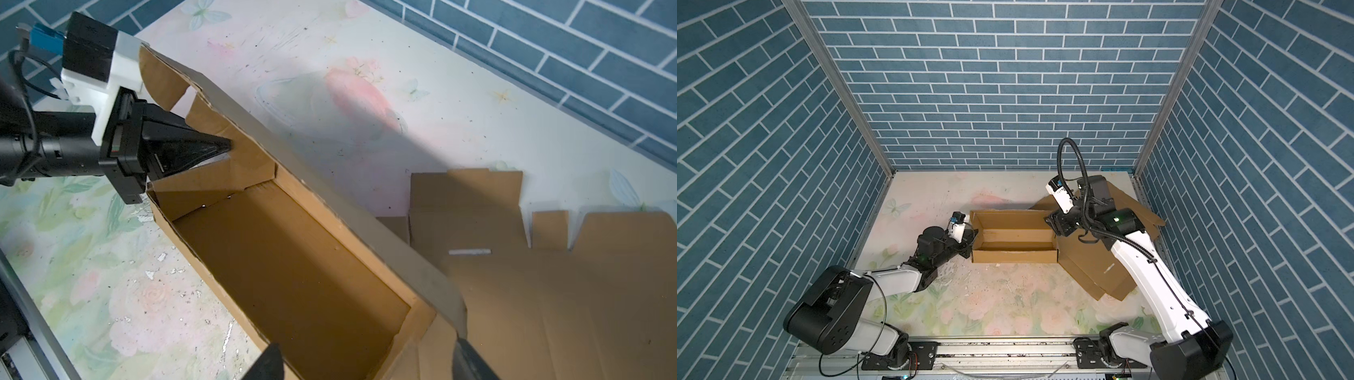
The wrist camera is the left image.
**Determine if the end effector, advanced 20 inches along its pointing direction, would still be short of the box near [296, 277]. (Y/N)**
N.

